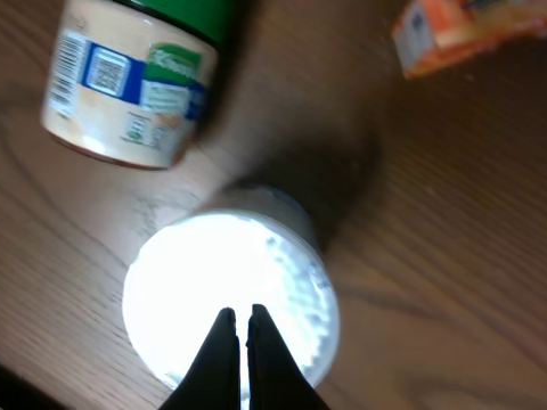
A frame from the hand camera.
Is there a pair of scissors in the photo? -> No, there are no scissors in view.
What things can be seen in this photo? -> There is a jar with a green lid, a bright white round object, part of an orange packet, and dark gripper fingers over a brown wooden surface.
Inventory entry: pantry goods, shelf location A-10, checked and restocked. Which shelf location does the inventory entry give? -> The shelf location given is A-10.
is the camera less than 4.8 cm away from the white round container near column 268, row 273 -> Nope
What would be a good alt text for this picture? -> A gripper reaches toward items on a wood-grain surface, seen from above.
